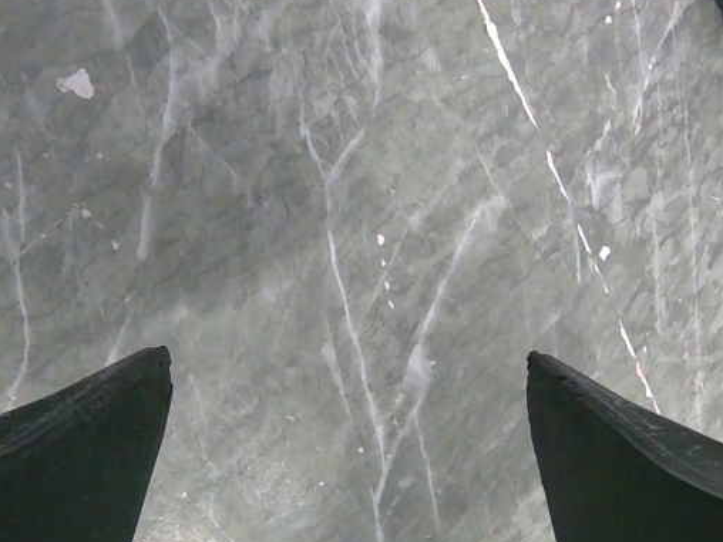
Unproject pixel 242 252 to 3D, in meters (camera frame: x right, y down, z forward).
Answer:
(-0.050, -0.008, 0.258)

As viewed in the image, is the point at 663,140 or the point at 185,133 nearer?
the point at 185,133

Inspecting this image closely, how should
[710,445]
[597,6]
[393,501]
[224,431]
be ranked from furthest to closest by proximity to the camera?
[597,6] → [393,501] → [224,431] → [710,445]

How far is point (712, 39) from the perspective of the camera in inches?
13.73

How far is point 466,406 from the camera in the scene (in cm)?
29.6

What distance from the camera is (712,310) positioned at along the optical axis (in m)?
0.353

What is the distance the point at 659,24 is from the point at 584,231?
12.4 cm

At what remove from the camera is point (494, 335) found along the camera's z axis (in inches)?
11.87

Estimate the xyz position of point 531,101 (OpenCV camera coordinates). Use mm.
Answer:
(85, -84, 307)

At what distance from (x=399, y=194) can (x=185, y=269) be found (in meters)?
0.100

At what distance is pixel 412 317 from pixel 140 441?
0.172 meters

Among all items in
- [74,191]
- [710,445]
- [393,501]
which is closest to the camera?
[710,445]

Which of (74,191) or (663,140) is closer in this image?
(74,191)

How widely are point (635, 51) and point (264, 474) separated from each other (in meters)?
0.287

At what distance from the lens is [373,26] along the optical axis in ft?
0.910

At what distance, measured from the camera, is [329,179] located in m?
0.271

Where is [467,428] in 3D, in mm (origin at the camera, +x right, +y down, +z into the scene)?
(52, 77, 297)

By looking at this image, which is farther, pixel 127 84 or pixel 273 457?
pixel 273 457

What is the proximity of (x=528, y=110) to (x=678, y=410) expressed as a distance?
19.2 centimetres

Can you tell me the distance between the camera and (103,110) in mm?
239

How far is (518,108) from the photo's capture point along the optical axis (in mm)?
304

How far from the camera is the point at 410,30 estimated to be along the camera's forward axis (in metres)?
0.284

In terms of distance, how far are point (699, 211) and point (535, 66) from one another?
0.133 metres
